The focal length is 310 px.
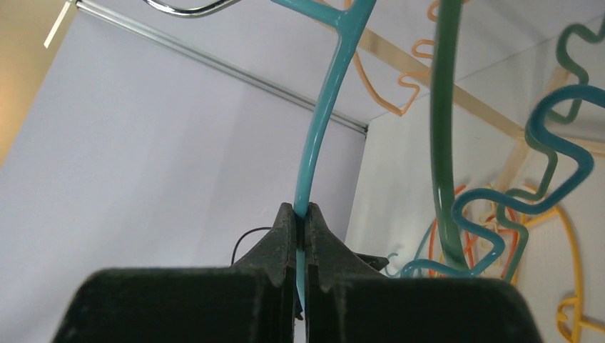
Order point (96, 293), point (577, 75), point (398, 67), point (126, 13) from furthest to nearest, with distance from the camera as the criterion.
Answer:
point (126, 13) > point (577, 75) > point (398, 67) > point (96, 293)

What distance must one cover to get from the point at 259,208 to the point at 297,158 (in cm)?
21.6

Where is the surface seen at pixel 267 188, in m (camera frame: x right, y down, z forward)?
(-0.124, 0.054, 1.007)

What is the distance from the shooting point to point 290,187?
1041 mm

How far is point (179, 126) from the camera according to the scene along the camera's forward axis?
0.919m

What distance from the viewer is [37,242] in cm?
75.6

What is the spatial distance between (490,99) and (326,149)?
558 millimetres

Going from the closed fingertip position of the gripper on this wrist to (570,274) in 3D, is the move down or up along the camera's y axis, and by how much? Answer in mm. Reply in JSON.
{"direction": "down", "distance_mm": 134}

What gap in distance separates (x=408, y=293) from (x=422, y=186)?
0.794m

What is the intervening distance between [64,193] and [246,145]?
50.1cm

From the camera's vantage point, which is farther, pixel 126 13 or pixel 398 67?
pixel 126 13

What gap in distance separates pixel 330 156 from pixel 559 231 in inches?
28.79

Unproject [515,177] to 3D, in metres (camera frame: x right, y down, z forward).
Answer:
(0.388, 0.011, 0.562)

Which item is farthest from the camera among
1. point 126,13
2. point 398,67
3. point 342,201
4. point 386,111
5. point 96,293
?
point 342,201

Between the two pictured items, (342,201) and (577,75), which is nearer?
(577,75)

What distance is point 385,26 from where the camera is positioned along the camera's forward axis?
0.668 meters

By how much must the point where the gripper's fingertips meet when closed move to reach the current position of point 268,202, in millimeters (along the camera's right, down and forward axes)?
(-118, 83, 854)

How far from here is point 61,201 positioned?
0.784m

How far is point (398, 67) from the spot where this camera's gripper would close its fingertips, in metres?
0.366

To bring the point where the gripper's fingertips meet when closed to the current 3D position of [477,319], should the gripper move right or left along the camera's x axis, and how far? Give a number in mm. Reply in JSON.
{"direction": "right", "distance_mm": 19}

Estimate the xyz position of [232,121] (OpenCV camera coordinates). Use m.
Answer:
(-0.233, -0.159, 0.984)

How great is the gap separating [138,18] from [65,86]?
0.269m

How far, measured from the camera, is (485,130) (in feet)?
2.164

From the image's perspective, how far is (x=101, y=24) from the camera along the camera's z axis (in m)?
0.863

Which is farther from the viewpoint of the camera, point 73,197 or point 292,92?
point 292,92

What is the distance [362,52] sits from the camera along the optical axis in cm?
77.4

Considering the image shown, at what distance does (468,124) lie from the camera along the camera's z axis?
70.7 centimetres
